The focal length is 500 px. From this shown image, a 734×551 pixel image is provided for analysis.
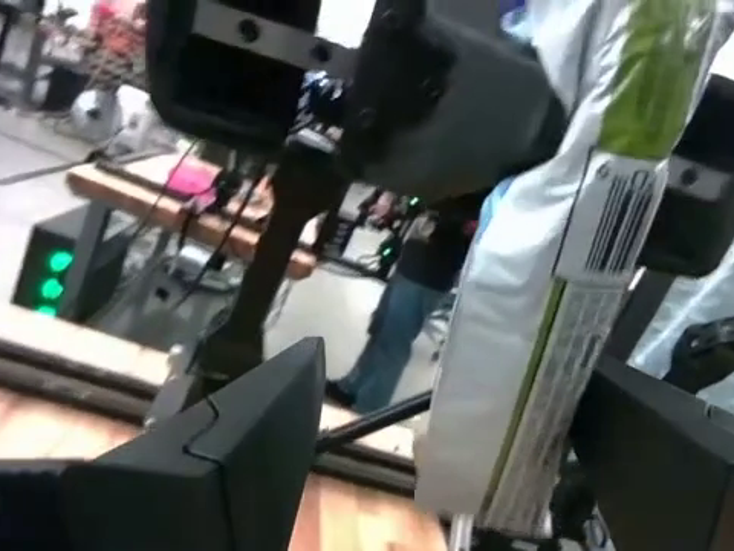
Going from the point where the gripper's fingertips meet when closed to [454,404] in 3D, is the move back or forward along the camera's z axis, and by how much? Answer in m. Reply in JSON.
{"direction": "back", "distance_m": 0.018}

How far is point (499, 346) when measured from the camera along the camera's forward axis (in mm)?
83

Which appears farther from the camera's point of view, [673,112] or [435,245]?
[435,245]

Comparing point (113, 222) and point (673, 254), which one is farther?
point (113, 222)

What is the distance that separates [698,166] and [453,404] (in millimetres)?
131

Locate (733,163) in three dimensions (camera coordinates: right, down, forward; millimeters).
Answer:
(119, -37, 151)

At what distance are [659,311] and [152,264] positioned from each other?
279.0 cm

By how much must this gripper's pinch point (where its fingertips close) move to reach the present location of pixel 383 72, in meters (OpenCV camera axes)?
(-0.015, -0.072, 0.020)

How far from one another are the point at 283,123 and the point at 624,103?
0.121 m

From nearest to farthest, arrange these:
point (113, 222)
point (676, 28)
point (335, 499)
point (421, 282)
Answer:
point (676, 28), point (335, 499), point (113, 222), point (421, 282)

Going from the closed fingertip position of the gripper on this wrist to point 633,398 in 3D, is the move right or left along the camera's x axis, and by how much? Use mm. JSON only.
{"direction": "right", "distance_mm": 23}

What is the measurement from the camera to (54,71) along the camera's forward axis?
14.972 ft

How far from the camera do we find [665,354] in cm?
242.1

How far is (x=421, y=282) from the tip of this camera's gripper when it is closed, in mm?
2054

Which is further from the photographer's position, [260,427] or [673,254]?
[673,254]

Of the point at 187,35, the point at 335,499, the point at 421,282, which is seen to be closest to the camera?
the point at 187,35

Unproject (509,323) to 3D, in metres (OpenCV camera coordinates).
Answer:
(0.024, 0.008, 0.081)

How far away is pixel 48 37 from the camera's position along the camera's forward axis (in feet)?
14.837

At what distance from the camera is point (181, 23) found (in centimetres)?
15.2

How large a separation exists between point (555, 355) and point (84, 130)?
17.329 ft

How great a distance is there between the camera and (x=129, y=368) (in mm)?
766

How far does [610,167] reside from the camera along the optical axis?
67 millimetres

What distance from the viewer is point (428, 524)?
27.97 inches

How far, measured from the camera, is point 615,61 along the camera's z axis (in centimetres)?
6.4

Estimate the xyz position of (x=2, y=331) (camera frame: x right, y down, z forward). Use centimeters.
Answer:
(-50.7, 7.8, 72.6)

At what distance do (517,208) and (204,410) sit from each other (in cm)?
5.7

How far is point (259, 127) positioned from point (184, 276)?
287.8cm
